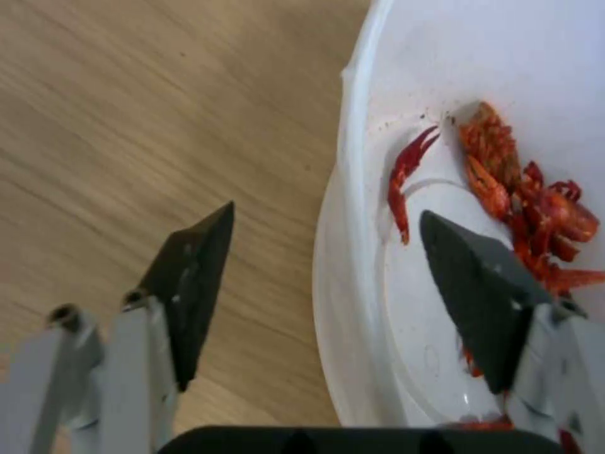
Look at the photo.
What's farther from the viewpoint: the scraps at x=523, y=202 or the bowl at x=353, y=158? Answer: the scraps
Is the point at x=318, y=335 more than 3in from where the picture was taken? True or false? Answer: true
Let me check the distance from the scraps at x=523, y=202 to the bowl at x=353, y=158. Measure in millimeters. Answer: 173mm
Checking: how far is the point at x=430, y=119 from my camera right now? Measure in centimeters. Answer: 20.4cm
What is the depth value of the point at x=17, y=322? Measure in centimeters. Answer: 13.2cm
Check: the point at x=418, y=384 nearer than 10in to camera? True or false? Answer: true
